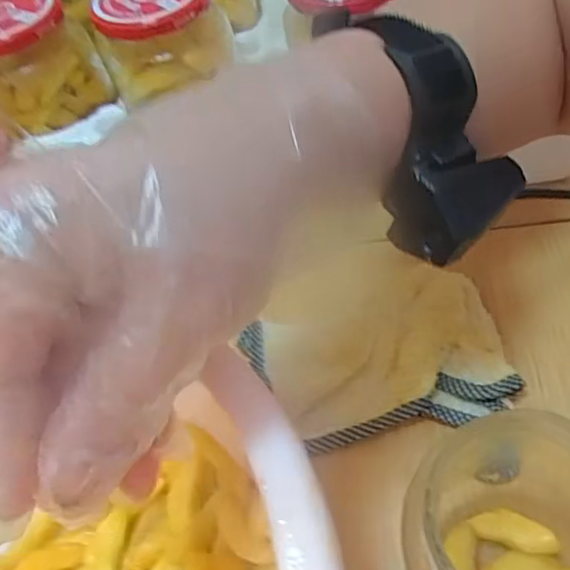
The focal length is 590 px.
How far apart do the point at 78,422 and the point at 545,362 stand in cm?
25.3

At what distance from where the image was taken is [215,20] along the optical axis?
0.387 meters

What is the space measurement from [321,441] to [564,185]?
0.248 meters

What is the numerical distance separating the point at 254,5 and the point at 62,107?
169 mm

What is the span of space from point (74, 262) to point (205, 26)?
0.892 feet

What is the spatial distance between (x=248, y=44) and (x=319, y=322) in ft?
0.734

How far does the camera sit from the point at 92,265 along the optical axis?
161 millimetres

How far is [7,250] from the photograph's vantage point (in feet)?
0.495

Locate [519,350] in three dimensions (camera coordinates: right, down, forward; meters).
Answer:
(0.133, 0.037, 0.322)

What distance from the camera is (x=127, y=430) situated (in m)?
0.166

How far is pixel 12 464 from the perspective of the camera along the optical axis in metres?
0.162

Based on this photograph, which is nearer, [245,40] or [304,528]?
[304,528]

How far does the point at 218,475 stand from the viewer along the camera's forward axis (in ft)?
0.904

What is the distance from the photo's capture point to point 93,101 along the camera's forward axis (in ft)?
1.415

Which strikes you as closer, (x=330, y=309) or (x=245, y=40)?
(x=330, y=309)

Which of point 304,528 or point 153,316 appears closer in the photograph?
point 153,316

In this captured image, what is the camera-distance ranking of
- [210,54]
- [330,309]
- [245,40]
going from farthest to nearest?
[245,40] → [210,54] → [330,309]

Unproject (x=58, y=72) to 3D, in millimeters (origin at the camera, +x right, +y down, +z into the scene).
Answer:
(-141, -135, 406)

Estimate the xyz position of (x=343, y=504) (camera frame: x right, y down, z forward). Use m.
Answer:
(0.031, 0.116, 0.307)

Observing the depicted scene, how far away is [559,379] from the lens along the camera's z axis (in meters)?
0.311

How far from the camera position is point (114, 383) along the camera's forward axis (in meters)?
0.162

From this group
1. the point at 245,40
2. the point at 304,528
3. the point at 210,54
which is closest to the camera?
the point at 304,528

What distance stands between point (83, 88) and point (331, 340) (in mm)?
242
